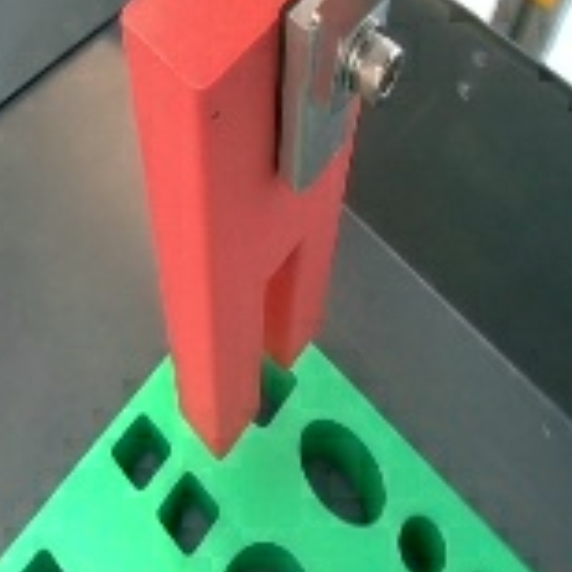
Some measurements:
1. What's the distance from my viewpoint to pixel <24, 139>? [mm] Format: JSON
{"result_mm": 482}
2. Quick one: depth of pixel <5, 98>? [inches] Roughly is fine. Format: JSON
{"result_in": 19}
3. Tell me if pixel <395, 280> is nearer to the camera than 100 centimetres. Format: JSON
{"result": true}
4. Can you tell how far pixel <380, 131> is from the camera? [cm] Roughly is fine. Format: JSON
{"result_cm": 44}
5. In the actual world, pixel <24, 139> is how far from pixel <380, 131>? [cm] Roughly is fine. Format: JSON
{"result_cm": 30}
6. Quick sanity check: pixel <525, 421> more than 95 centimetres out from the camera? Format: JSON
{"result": false}
